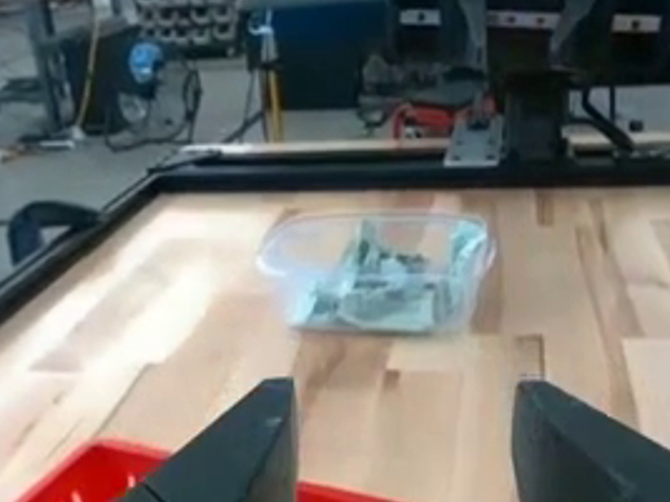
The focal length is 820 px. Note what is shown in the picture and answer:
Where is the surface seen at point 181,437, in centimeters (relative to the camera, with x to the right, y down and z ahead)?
(-8.5, 10.4, 44.8)

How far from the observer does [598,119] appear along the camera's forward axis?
76.5 cm

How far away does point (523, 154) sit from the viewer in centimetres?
80.1

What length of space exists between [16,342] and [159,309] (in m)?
0.10

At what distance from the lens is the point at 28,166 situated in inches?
141.62

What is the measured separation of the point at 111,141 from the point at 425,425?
358.4cm

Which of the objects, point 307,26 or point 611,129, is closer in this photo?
point 611,129

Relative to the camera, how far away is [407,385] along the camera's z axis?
0.48 metres

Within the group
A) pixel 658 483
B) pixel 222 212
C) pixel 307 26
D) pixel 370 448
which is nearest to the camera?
pixel 658 483

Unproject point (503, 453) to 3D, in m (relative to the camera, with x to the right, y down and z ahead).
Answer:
(0.087, 0.104, 0.418)

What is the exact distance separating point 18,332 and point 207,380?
0.16 meters

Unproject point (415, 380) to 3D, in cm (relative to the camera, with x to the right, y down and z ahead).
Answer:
(4.8, 7.8, 48.8)

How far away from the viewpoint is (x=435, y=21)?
23.05 inches

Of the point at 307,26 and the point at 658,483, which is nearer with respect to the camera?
the point at 658,483

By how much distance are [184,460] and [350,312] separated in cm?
46.5

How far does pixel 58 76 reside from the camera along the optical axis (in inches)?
148.43

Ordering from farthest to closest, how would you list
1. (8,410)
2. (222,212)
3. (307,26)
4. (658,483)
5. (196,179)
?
(307,26) > (196,179) > (222,212) > (8,410) > (658,483)

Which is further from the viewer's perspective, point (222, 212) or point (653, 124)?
point (653, 124)

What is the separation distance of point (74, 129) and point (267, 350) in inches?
139.97

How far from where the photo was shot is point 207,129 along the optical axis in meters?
3.65

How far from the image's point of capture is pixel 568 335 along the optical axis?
51.8 centimetres

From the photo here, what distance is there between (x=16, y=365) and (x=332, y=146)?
1.620ft

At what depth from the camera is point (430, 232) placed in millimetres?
579
